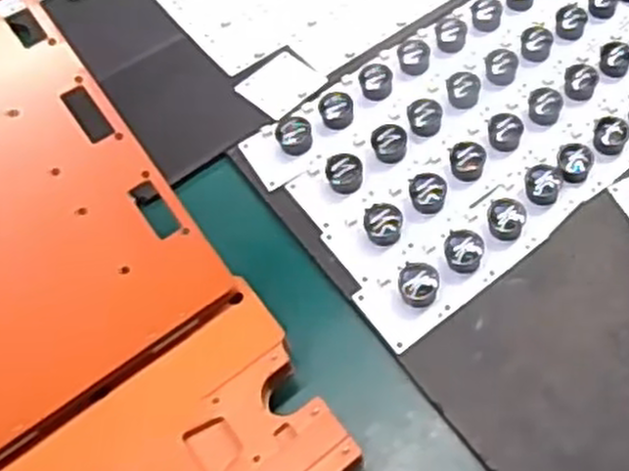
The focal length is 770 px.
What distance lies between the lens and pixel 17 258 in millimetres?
398

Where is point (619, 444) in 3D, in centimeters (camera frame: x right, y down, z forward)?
(15.6, 10.7, 38.3)

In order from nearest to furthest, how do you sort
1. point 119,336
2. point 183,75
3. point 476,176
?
1. point 119,336
2. point 476,176
3. point 183,75

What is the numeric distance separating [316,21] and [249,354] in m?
0.268

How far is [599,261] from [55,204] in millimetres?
295

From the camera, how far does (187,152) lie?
504 mm

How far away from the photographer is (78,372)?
39.6 centimetres

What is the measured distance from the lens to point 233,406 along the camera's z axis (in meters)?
0.393

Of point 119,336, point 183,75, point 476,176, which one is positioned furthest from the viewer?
point 183,75

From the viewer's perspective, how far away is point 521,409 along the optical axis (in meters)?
0.401

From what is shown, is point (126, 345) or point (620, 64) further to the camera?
point (620, 64)

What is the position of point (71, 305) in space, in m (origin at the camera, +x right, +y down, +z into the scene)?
(-0.114, 0.032, 0.399)

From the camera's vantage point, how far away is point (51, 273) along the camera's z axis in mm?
399

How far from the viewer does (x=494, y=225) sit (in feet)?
1.452

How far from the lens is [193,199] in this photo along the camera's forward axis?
1.597 feet

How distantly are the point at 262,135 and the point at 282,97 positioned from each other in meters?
0.034

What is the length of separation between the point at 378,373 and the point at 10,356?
7.00 inches

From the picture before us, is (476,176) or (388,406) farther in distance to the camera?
(476,176)

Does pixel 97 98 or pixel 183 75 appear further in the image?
pixel 183 75

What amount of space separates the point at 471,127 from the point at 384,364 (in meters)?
0.167

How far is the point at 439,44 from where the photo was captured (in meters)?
0.522

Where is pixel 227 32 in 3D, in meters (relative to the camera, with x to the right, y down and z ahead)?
(-0.062, -0.148, 0.562)

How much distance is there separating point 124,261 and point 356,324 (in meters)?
0.127
